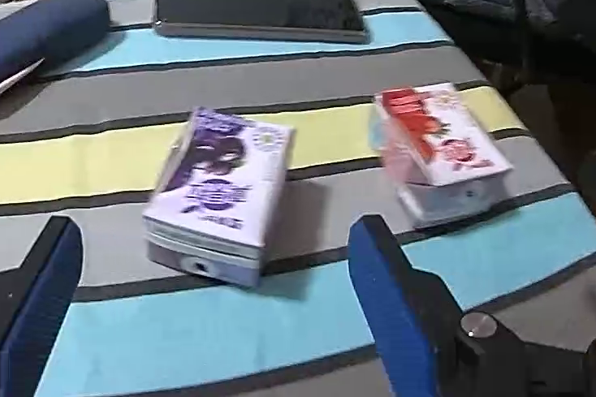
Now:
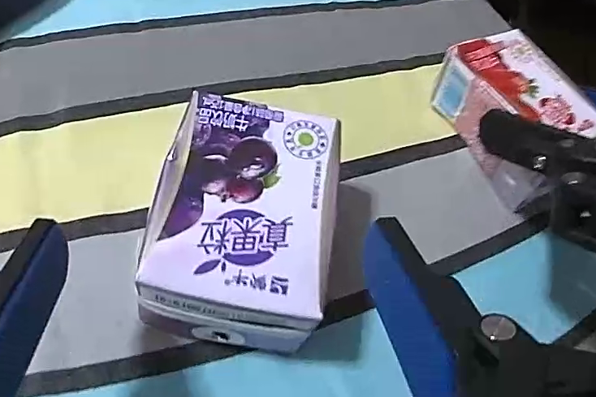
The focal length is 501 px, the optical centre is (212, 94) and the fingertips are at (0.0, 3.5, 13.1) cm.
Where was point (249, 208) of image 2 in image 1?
[223, 178]
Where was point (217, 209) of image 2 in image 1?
[202, 177]
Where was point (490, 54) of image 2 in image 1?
[414, 101]
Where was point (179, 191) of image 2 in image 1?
[179, 166]
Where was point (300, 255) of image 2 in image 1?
[252, 206]
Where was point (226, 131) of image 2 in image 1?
[214, 131]
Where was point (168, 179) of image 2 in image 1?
[172, 159]
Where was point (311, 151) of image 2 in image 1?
[270, 146]
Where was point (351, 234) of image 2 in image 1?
[307, 213]
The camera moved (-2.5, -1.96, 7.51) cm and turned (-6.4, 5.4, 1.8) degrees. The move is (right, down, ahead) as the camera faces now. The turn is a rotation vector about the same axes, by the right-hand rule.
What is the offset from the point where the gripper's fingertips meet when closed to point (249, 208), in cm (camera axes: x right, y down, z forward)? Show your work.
Same point in image 1: (223, 178)
Lens distortion: small
Without the rotation = (223, 178) rotated by (6.4, -5.4, -1.8) degrees = (178, 122)
Parallax in y = 122 - 208 = -86 px
Pixels from centre = 122 - 94 = 28 px
Depth = (focal length · move down - pixels from centre · move ahead) / parallax = (501 · (-1.96) - 28 · 7.51) / (-86) = (-981.96 - 210.28) / (-86) = -1192.24 / (-86) = 13.9 cm
Right of the camera = (x - centre x) · depth / focal length = (249 - 212) · 13.9 / 501 = 1.0 cm
Down from the camera = (y - centre y) · depth / focal length = (208 - 94) · 13.9 / 501 = 3.2 cm
From the fingertips = (right, down, depth) - fingertips = (1.0, 3.2, 13.9) - (0.0, 3.5, 13.1) = (1.0, -0.3, 0.8) cm
If I closed now, would that point be between the fingertips? maybe
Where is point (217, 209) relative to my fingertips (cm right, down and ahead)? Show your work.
Same point in image 1: (202, 177)
Lens distortion: small
Without the rotation = (202, 177) rotated by (6.4, -5.4, -1.8) degrees = (157, 122)
Parallax in y = 122 - 209 = -87 px
Pixels from centre = 122 - 94 = 28 px
Depth = (focal length · move down - pixels from centre · move ahead) / parallax = (501 · (-1.96) - 28 · 7.51) / (-87) = (-981.96 - 210.28) / (-87) = -1192.24 / (-87) = 13.7 cm
Right of the camera = (x - centre x) · depth / focal length = (217 - 212) · 13.7 / 501 = 0.1 cm
Down from the camera = (y - centre y) · depth / focal length = (209 - 94) · 13.7 / 501 = 3.1 cm
From the fingertips = (right, down, depth) - fingertips = (0.1, 3.1, 13.7) - (0.0, 3.5, 13.1) = (0.1, -0.4, 0.6) cm
If I closed now, would that point be between the fingertips? maybe
